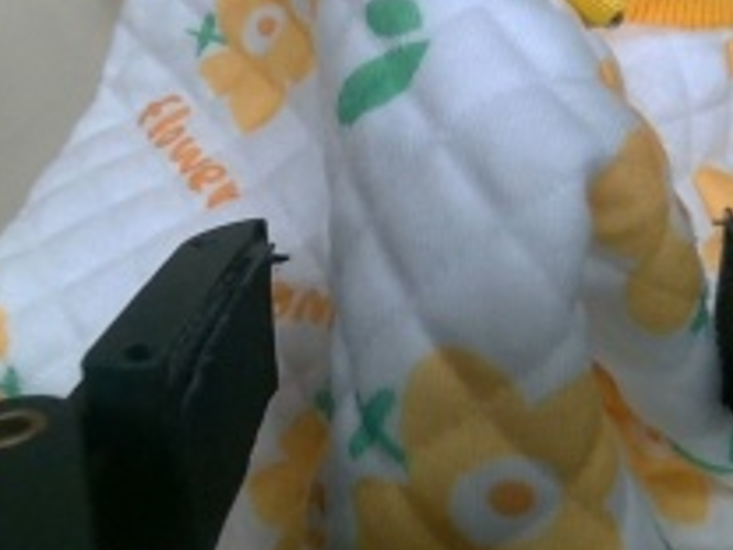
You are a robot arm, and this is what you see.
Checking: how far is the white quilted garment near <463, 160> from my camera right now? Measure in meters. Tell me briefly.

Roughly 0.068 m from the viewpoint.

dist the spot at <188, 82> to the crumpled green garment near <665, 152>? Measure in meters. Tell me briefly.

I can't spot any crumpled green garment.

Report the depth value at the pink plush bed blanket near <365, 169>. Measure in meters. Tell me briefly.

I can't spot any pink plush bed blanket.

Camera-wise, the spot at <572, 104> or the spot at <1, 72>, which is closer? Tell me briefly.

Pretty sure it's the spot at <572, 104>.

Could you estimate how far the spot at <586, 417> is from the camera? Measure in meters. Tell me briefly.

Maybe 0.066 m.

